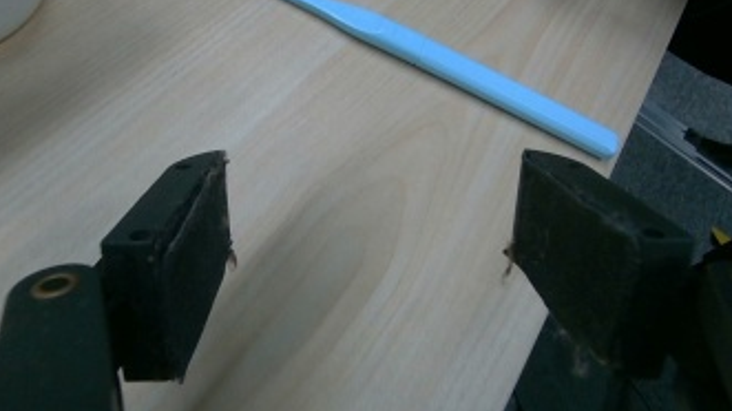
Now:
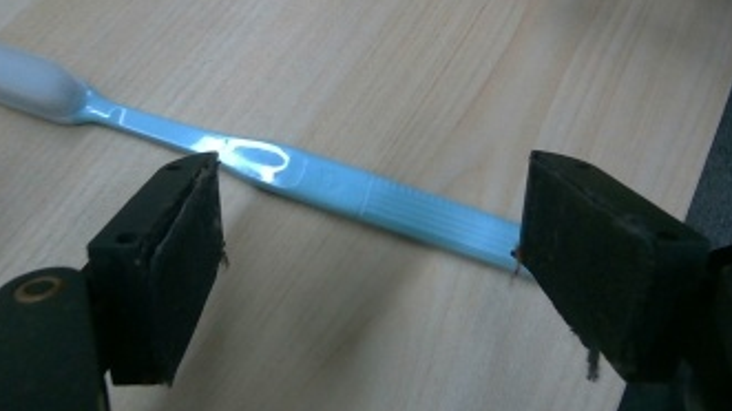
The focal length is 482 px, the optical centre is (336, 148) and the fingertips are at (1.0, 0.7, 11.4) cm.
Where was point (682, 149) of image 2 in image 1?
[624, 91]
